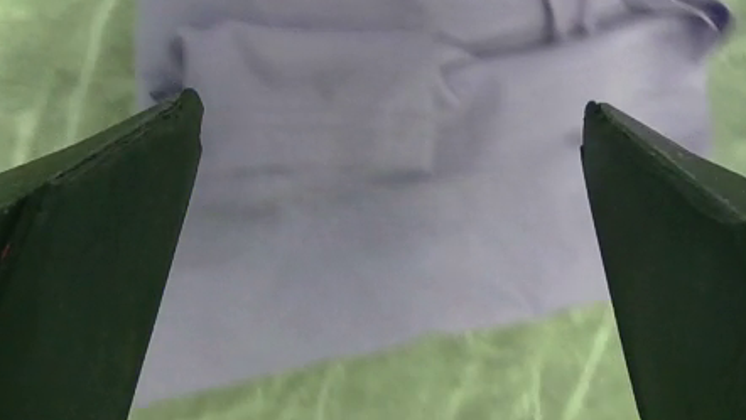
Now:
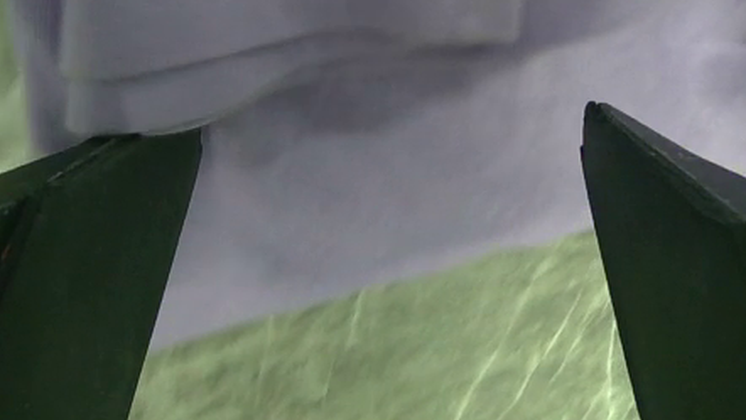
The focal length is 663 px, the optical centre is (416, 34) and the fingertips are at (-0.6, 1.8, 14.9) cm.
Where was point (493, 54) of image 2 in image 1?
[419, 185]
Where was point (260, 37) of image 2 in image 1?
[277, 160]
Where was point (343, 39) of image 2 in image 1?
[325, 166]
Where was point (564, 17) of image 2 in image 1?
[462, 160]
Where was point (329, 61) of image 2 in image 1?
[316, 181]
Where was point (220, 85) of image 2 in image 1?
[247, 188]
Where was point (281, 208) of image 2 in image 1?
[275, 287]
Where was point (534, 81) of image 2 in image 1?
[446, 206]
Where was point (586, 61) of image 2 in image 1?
[484, 192]
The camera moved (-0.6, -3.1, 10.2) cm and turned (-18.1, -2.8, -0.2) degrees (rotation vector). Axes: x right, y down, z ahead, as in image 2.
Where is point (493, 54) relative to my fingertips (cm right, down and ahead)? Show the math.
Same point in image 1: (419, 185)
Lens distortion: small
With the camera's turn undone = (419, 185) rotated by (18.1, 2.8, 0.2) degrees = (451, -27)
Parallax in y = -27 - 54 = -81 px
Pixels from centre = -27 - 34 = -61 px
Depth = (focal length × move down - pixels from centre × move ahead) / parallax = (663 × (-3.1) - (-61) × 10.2) / (-81) = (-2055.3 - (-622.2)) / (-81) = -1433.1 / (-81) = 17.7 cm
Right of the camera = (x - centre x) × depth / focal length = (493 - 416) × 17.7 / 663 = 2.1 cm
Down from the camera = (y - centre y) × depth / focal length = (54 - 34) × 17.7 / 663 = 0.5 cm
From the fingertips = (right, down, depth) - fingertips = (2.1, 0.5, 17.7) - (-0.6, 1.8, 14.9) = (2.7, -1.3, 2.8) cm
If I closed now, would that point be between the fingertips? no
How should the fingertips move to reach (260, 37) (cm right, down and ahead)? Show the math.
Same point in image 1: (277, 160)
Lens distortion: small
With the camera's turn undone = (277, 160) rotated by (18.1, 2.8, 0.2) degrees = (312, -52)
Parallax in y = -52 - 37 = -89 px
Pixels from centre = -52 - 34 = -86 px
Depth = (focal length × move down - pixels from centre × move ahead) / parallax = (663 × (-3.1) - (-86) × 10.2) / (-89) = (-2055.3 - (-877.2)) / (-89) = -1178.1 / (-89) = 13.2 cm
Right of the camera = (x - centre x) × depth / focal length = (260 - 416) × 13.2 / 663 = -3.1 cm
Down from the camera = (y - centre y) × depth / focal length = (37 - 34) × 13.2 / 663 = 0.1 cm
From the fingertips = (right, down, depth) - fingertips = (-3.1, 0.1, 13.2) - (-0.6, 1.8, 14.9) = (-2.5, -1.7, -1.7) cm
If I closed now, would that point be between the fingertips? no
